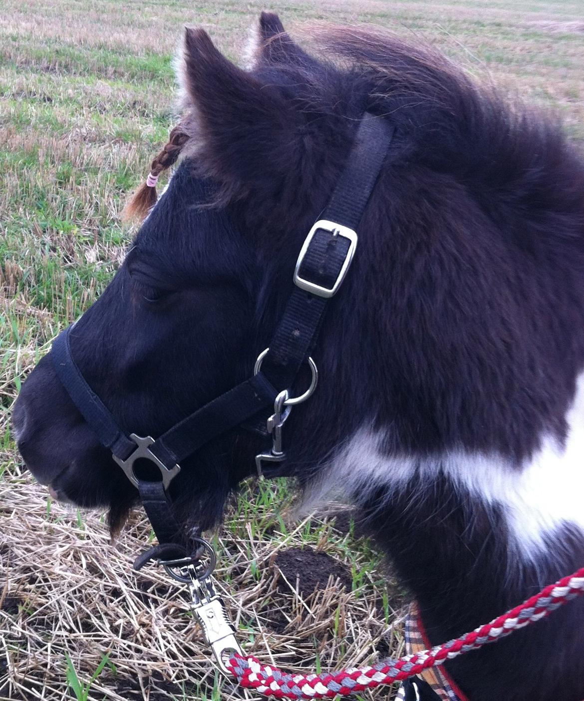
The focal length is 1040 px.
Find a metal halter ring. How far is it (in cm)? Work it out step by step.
Location: (302, 396)
Endpoints: (257, 359), (313, 391)
Apparent size = sqrt((313 - 257)^2 + (391 - 359)^2) = 64 px
Real size: about 4.9 cm
Depth = focal length * real size / apparent size = 1040 * 4.9 / 64 = 79.6 cm
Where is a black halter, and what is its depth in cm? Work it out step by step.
Location: (272, 361)
Endpoints: (135, 484), (391, 130)
Apparent size = sqrt((391 - 135)^2 + (484 - 130)^2) = 437 px
Real size: about 33.4 cm
Depth = focal length * real size / apparent size = 1040 * 33.4 / 437 = 79.5 cm
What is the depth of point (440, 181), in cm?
77.2
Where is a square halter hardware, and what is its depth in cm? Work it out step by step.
Location: (344, 267)
Endpoints: (312, 293), (339, 223)
Apparent size = sqrt((339 - 312)^2 + (293 - 223)^2) = 75 px
Real size: about 5.4 cm
Depth = focal length * real size / apparent size = 1040 * 5.4 / 75 = 74.9 cm
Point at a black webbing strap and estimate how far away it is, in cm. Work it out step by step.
Location: (327, 253)
Endpoints: (274, 385), (381, 118)
Apparent size = sqrt((381 - 274)^2 + (385 - 118)^2) = 288 px
Real size: about 21.3 cm
Depth = focal length * real size / apparent size = 1040 * 21.3 / 288 = 76.9 cm
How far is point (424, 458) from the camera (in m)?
0.778
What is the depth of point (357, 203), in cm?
75.8
